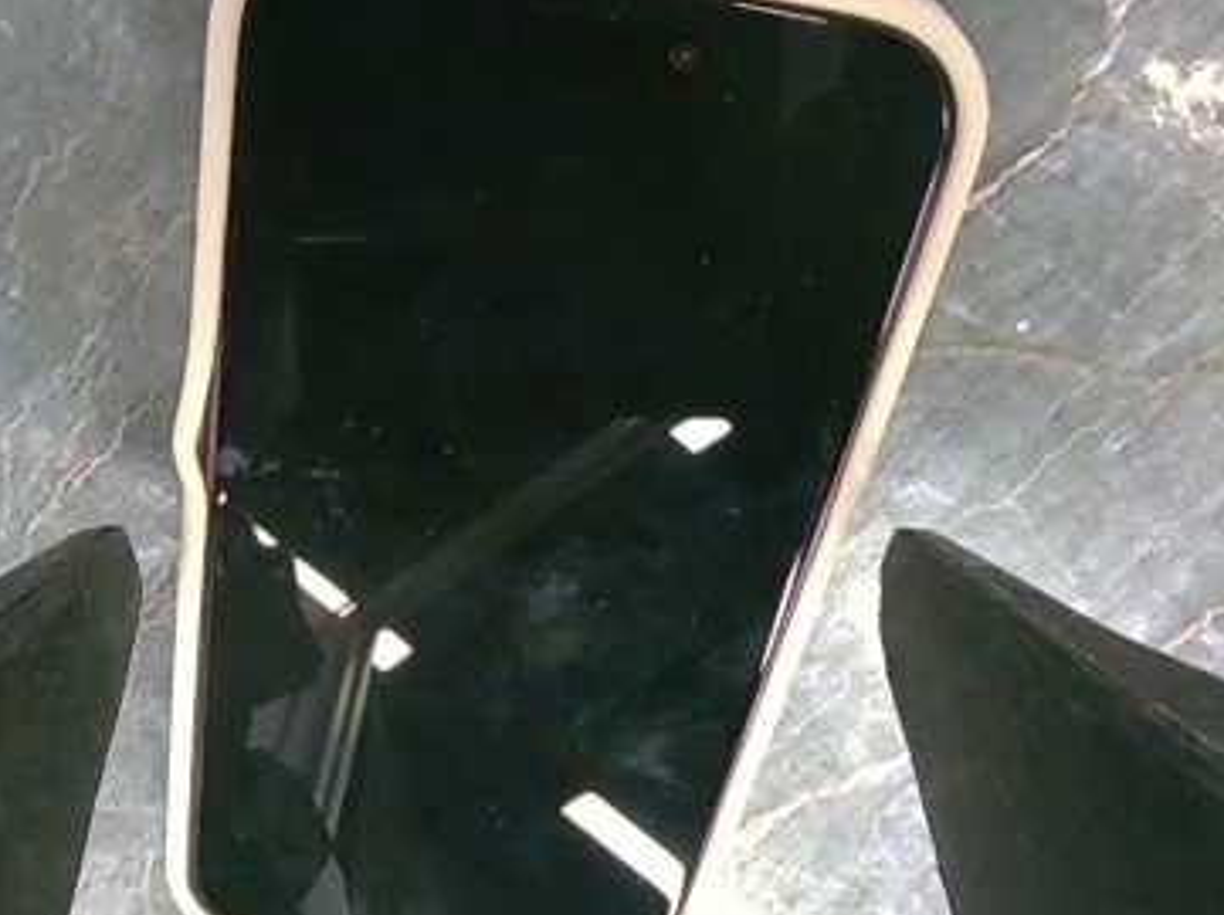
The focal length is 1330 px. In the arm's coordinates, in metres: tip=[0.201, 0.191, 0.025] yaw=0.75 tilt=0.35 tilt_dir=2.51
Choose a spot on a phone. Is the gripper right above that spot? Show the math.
Phone: pixel (547, 442)
Going straight down, the gripper lands at: (509, 532)
Offset right in the picture ≈ 0.004 m
Offset up in the picture ≈ 0.013 m
Picture right, in the arm's axes = (cos(yaw), sin(yaw)) = (cos(0.75), sin(0.75)) = (0.732, 0.682)
Picture up, in the arm's axes = (-sin(yaw), cos(yaw)) = (-0.682, 0.732)
Move = offset right · picture right + offset up · picture up = 0.004 · (0.732, 0.682) + 0.013 · (-0.682, 0.732) = (-0.006, 0.012) m
New position = tip + move = (0.201, 0.191) + (-0.006, 0.012) = (0.195, 0.203) m
Length of the move = √((-0.006)² + 0.012²) = 0.013 m
Lined up (within 0.02 m)? 0.013 < 0.02, so yes
